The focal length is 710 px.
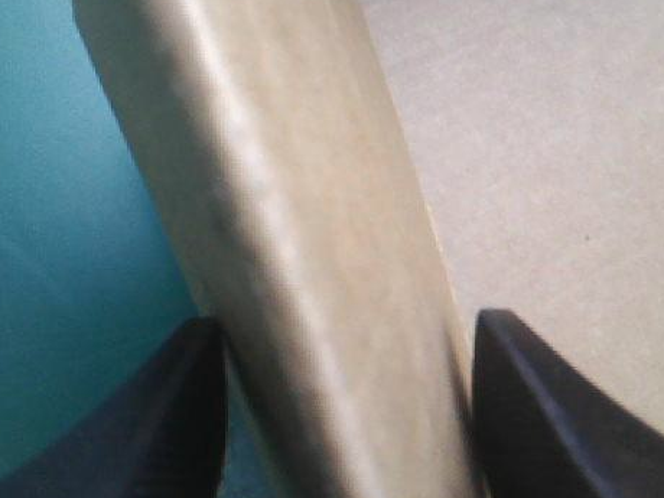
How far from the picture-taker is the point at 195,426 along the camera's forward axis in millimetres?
102

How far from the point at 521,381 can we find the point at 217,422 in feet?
0.158

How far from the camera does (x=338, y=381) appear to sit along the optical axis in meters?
0.087

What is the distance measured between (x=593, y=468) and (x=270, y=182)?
4.5 centimetres

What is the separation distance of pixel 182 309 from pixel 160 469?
0.150 m

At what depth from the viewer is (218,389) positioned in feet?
0.374

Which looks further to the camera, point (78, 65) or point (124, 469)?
point (78, 65)

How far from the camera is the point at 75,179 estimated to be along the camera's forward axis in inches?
9.03

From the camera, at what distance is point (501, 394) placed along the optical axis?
0.103 metres

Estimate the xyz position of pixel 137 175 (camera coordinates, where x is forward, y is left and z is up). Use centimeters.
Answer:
(23.4, 6.4, 2.4)

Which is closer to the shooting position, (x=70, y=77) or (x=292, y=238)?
(x=292, y=238)

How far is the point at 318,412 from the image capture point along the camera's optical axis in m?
0.088

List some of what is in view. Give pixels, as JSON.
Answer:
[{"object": "tray floor", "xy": [606, 126]}]

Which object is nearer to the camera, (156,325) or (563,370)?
(563,370)

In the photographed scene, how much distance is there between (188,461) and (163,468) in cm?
1.1

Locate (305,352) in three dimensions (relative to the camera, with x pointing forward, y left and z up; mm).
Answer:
(86, 3, -12)

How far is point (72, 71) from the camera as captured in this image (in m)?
0.230

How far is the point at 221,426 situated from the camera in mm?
117
